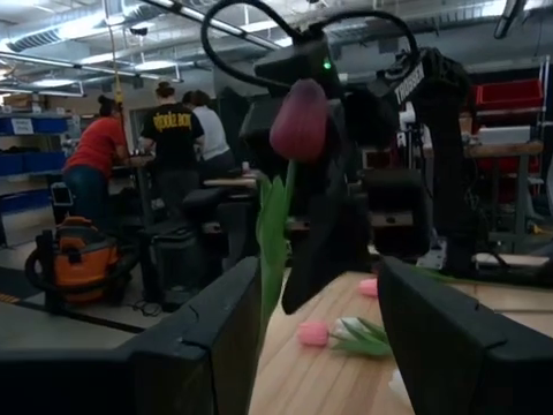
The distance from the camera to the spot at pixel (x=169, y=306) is 2.52 meters.
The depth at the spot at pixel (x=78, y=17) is 4.55 meters.
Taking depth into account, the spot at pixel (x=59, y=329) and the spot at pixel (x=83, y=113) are 3.89 meters apart.
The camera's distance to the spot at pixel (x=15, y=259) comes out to 3.75 meters.
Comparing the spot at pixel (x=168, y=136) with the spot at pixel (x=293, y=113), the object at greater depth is the spot at pixel (x=168, y=136).
